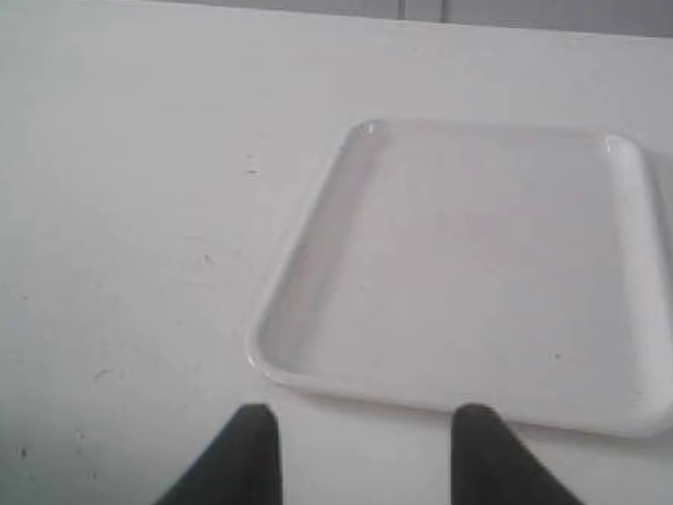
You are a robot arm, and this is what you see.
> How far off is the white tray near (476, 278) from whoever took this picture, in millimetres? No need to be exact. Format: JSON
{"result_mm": 378}
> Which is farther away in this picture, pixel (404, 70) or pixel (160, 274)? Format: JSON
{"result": "pixel (404, 70)"}
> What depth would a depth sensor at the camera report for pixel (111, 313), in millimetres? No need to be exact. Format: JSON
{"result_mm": 376}
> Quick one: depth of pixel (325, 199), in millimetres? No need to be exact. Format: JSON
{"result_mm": 446}
